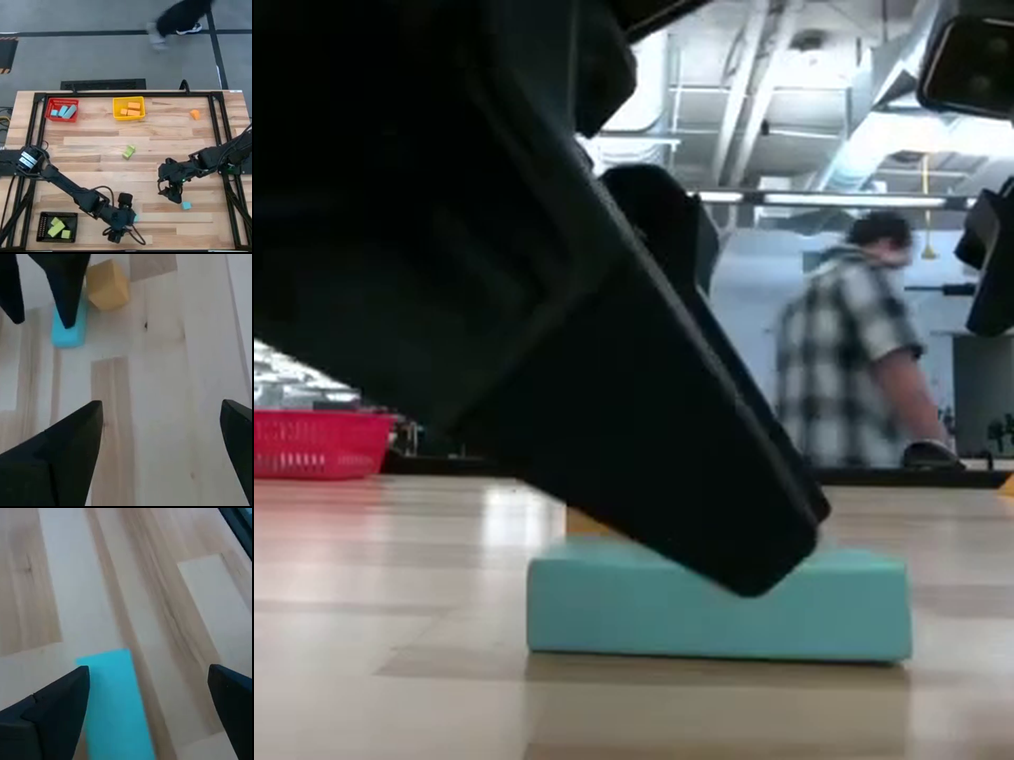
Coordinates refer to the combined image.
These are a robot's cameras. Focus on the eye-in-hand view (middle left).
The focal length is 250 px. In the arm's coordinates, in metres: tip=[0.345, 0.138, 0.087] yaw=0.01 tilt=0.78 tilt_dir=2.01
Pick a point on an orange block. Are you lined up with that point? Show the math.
Orange block: at (105, 285)
Spot straight below the gripper: (198, 429)
Gap right in the image ≈ -0.065 m
Gap up in the image ≈ 0.120 m
Image right, in the arm's axes = (cos(yaw), sin(yaw)) = (cos(0.01), sin(0.01)) = (1.000, 0.010)
Image up, in the arm's axes = (-sin(yaw), cos(yaw)) = (-0.010, 1.000)
Move = gap right · image right + gap up · image up = -0.065 · (1.000, 0.010) + 0.120 · (-0.010, 1.000) = (-0.066, 0.119) m
Target = tip + move = (0.345, 0.138) + (-0.066, 0.119) = (0.279, 0.257) m
Distance to move = √((-0.066)² + 0.119²) = 0.136 m
Lined up (within 0.02 m)? 0.136 ≥ 0.02, so no
